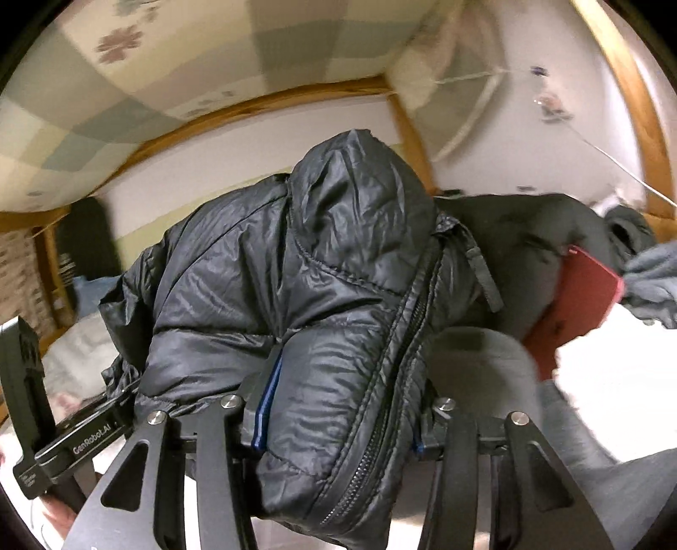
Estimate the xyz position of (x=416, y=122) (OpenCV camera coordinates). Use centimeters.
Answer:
(30.3, -62.9, 82.7)

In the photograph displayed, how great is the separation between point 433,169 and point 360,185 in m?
1.101

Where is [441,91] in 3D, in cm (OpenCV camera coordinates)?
(32.5, -60.5, 59.4)

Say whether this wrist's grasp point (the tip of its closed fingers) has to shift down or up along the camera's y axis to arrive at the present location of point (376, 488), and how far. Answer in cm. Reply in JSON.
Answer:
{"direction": "down", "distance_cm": 2.1}

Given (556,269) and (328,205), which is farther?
(556,269)

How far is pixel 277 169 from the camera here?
3.320ft

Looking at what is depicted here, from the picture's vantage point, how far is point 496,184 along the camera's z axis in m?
0.678

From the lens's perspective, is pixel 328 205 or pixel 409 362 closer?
pixel 409 362

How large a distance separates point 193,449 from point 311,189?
0.112 meters

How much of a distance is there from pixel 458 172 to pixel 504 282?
0.668 m

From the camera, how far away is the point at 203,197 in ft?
3.235

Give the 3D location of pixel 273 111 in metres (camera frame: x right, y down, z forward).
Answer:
(-0.277, -0.763, 0.937)

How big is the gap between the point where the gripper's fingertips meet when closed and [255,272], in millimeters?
61

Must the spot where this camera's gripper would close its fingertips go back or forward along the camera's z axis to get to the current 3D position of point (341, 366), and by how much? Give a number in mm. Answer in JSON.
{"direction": "back", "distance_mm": 53}

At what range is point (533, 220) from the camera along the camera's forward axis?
1.070ft

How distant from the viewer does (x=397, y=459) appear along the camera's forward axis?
6.2 cm

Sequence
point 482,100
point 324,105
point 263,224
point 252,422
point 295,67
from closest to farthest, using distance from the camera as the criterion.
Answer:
point 252,422
point 263,224
point 482,100
point 295,67
point 324,105

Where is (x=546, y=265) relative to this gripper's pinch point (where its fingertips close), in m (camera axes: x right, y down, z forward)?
(0.323, -0.068, 0.180)

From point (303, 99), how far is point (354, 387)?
3.904 ft

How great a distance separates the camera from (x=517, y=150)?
1.708 feet

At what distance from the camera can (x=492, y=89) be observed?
471 millimetres

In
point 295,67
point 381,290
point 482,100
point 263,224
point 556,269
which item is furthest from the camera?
point 295,67

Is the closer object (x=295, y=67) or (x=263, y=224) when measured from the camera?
(x=263, y=224)

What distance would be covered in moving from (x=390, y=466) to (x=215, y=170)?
1.194 m

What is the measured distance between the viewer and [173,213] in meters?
0.976

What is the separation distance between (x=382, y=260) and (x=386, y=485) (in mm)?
77

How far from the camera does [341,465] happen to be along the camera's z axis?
0.189 feet
